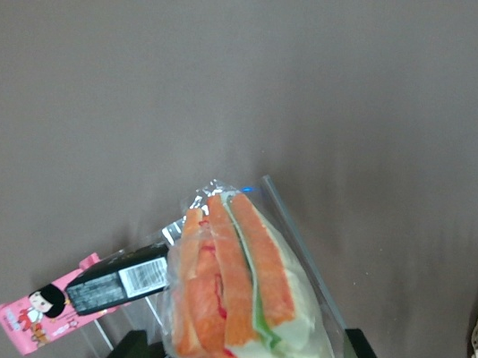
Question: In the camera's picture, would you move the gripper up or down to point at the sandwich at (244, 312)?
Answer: up

